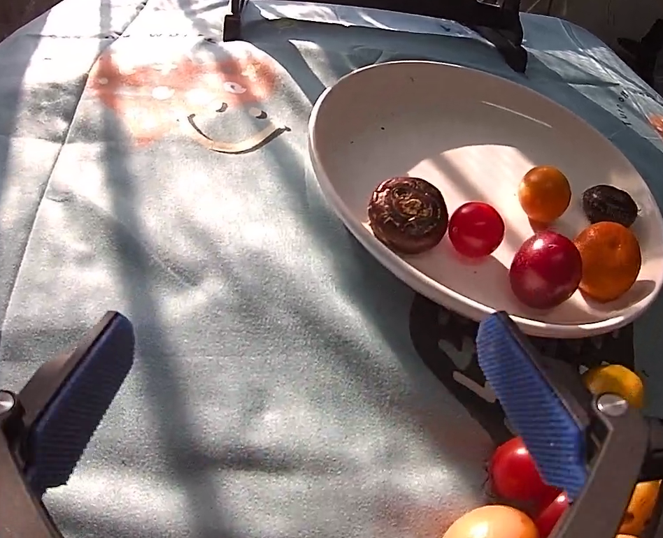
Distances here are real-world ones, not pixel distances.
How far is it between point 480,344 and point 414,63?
0.28 meters

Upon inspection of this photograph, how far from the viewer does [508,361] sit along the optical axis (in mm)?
101

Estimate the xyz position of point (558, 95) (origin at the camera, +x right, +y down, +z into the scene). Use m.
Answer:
(0.263, -0.184, 0.410)

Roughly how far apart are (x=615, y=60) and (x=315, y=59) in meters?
0.52

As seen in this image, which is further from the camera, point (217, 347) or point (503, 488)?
point (217, 347)

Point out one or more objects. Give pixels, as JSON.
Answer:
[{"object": "plate", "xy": [340, 168]}]

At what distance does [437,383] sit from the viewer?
0.610ft

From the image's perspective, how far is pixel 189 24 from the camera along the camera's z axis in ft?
1.29

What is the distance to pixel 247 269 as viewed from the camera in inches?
8.23

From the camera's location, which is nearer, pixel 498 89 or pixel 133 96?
pixel 133 96

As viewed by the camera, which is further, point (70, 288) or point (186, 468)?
point (70, 288)

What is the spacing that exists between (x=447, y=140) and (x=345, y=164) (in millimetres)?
95

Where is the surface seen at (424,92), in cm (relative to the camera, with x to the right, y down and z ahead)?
(7.9, -14.2, 32.5)

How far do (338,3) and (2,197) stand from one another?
1.367ft

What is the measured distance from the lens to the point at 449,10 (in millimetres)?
449

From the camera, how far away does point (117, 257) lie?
0.20m

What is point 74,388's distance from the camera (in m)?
0.08

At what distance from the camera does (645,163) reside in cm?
33.6
